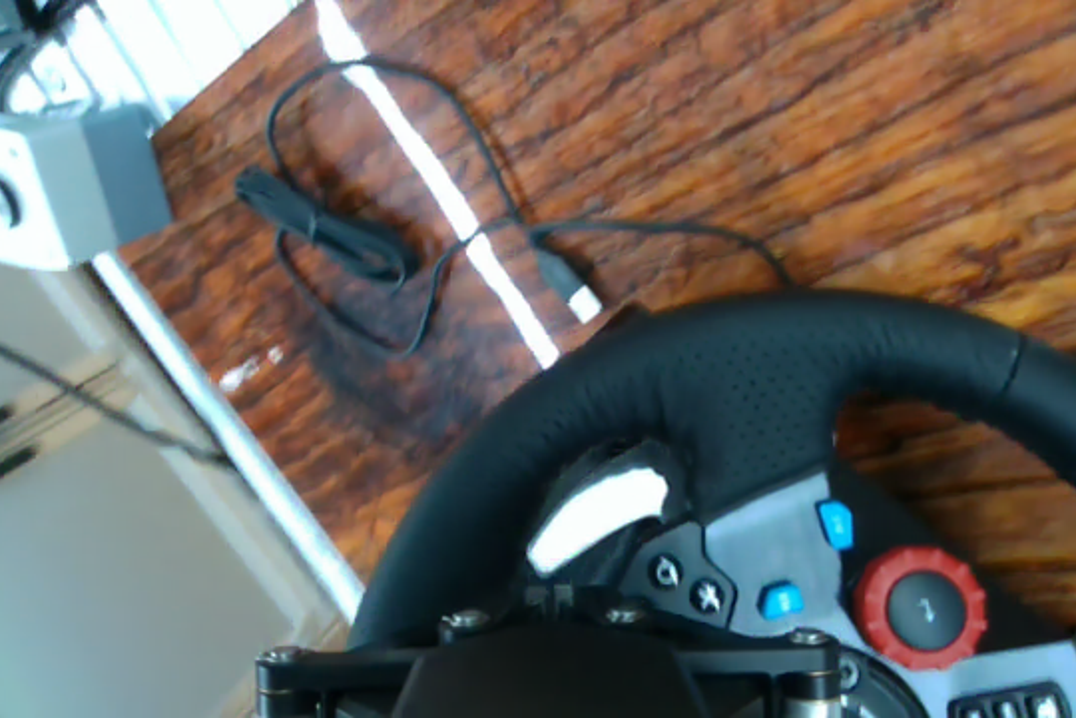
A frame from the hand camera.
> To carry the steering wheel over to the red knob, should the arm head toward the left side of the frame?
No.
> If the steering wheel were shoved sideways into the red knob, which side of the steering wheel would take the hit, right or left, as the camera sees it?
Right.
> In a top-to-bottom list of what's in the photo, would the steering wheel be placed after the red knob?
No.
